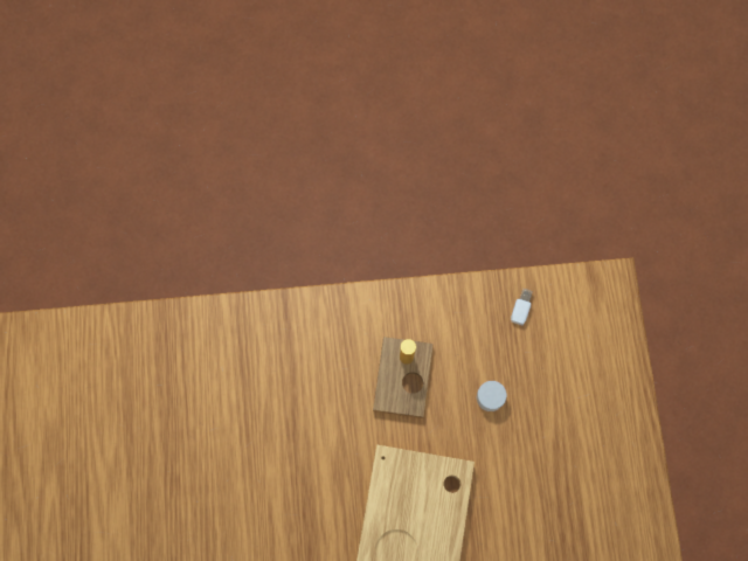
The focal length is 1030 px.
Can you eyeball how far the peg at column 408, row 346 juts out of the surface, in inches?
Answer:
2.4
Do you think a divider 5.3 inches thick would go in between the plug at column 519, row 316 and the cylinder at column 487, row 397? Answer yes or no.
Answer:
no
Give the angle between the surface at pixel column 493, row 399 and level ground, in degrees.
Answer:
0
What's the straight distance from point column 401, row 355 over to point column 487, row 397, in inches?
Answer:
4.4
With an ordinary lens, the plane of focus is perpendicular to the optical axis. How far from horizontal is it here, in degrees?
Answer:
15
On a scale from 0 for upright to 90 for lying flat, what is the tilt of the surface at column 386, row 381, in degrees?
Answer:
90
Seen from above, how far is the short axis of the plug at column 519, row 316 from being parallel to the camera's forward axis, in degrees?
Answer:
71
